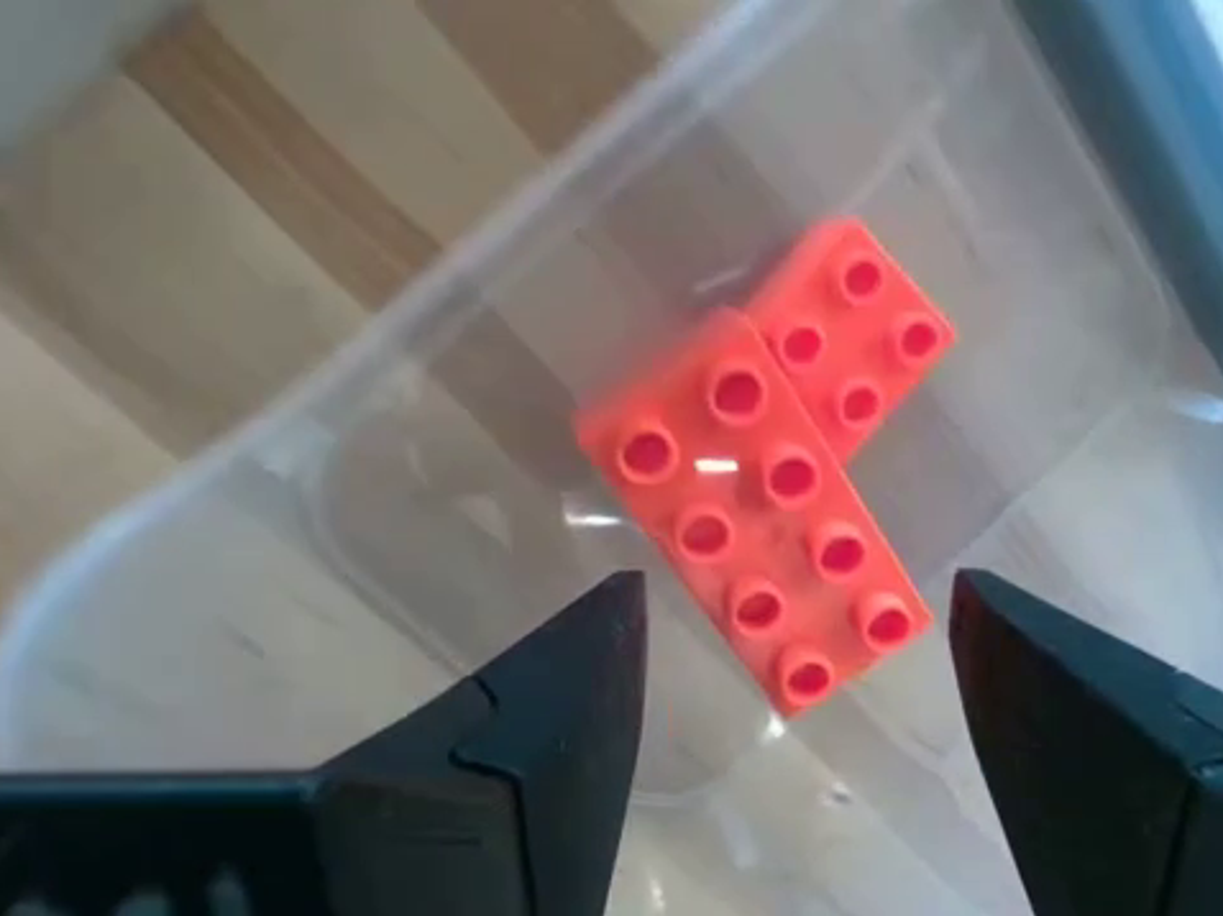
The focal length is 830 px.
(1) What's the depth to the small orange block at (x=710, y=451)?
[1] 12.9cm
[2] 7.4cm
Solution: [1]
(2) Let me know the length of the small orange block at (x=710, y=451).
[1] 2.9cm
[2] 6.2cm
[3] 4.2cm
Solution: [2]
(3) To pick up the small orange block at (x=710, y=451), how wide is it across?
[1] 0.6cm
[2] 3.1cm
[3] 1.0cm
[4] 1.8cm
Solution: [2]
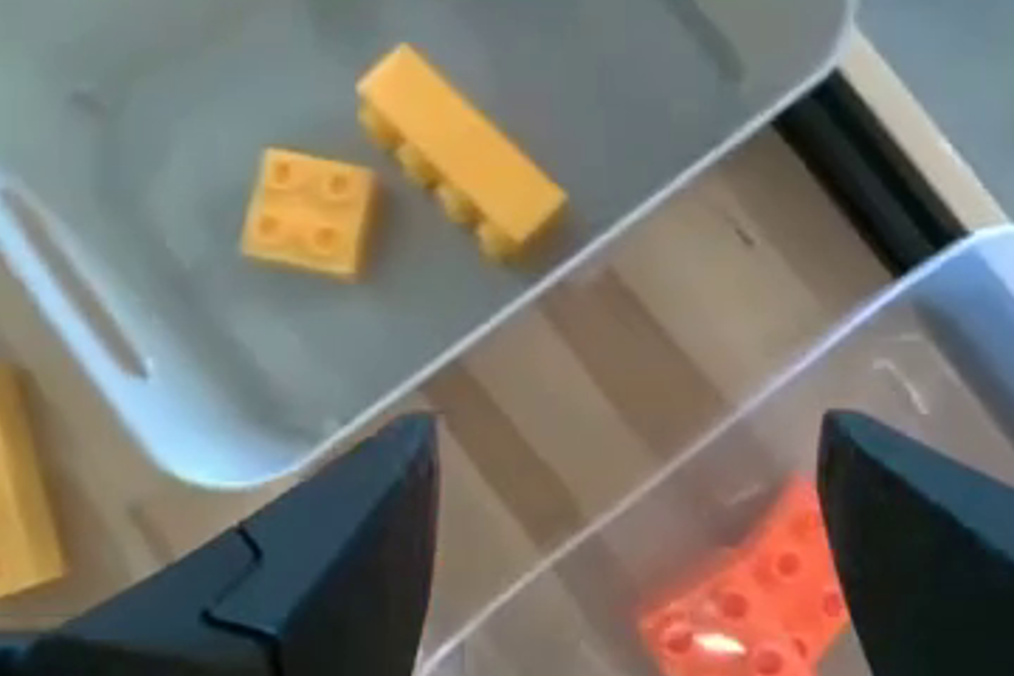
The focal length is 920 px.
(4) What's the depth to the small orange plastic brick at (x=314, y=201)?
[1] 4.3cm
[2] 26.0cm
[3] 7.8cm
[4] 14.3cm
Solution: [2]
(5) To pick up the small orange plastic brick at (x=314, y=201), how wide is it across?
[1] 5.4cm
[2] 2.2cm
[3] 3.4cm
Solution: [3]
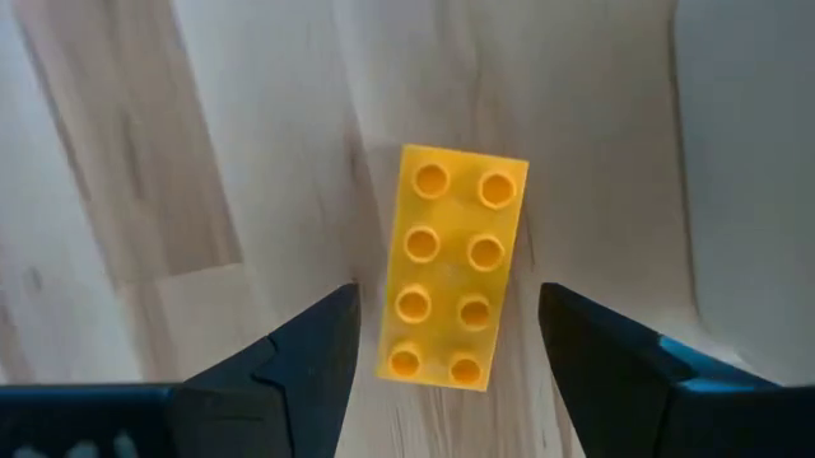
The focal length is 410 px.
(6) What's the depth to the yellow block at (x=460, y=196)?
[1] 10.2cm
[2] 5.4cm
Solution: [1]
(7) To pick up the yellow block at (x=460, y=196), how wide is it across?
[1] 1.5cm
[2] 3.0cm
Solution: [2]
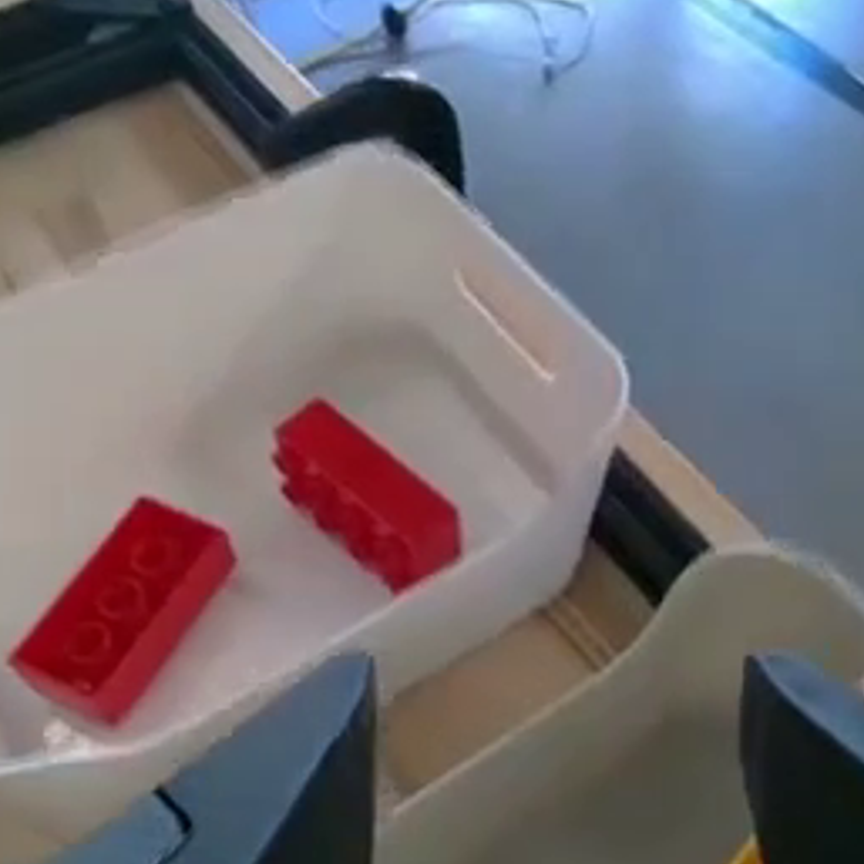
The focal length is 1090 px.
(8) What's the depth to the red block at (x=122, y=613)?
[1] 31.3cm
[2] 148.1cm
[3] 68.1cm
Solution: [1]
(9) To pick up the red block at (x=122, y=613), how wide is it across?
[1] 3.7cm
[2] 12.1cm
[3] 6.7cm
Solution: [1]
